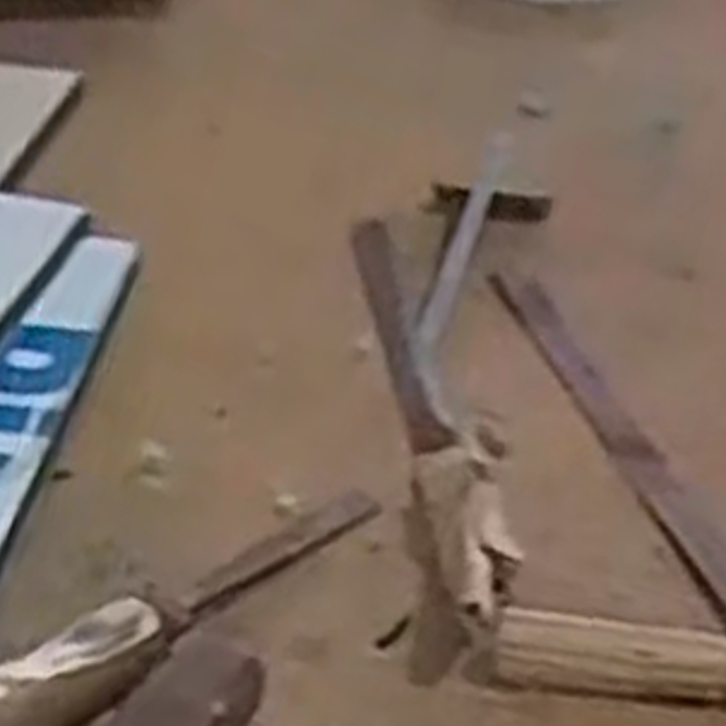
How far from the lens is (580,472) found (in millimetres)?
795

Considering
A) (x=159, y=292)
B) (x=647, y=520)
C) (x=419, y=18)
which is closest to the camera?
(x=647, y=520)

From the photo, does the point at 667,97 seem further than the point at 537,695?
Yes

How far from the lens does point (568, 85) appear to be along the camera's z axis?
1.04 meters

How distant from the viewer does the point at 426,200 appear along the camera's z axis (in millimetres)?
969

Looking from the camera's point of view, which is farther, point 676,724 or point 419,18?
point 419,18

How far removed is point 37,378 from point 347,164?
244 millimetres

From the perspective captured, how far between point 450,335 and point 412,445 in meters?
0.08

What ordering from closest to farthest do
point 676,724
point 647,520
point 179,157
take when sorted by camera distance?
point 676,724, point 647,520, point 179,157

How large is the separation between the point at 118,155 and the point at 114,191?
1.71 inches

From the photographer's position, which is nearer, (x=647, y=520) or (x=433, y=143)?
(x=647, y=520)

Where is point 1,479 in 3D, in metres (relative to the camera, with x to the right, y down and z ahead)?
(-0.147, 0.048, 0.745)

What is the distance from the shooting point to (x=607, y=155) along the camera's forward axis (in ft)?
3.32

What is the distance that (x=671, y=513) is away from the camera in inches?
30.56

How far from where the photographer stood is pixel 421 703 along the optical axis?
27.54 inches

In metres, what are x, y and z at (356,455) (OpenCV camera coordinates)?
(-0.003, 0.042, 0.818)

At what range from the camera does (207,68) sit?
107.7 centimetres

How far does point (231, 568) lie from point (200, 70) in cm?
40.7

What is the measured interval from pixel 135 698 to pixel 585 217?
0.41 m

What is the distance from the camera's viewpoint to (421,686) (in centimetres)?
70.4

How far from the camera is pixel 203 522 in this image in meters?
0.79

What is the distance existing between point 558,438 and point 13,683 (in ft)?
0.92

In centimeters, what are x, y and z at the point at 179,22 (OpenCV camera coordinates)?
(-11.0, -20.3, 111.9)
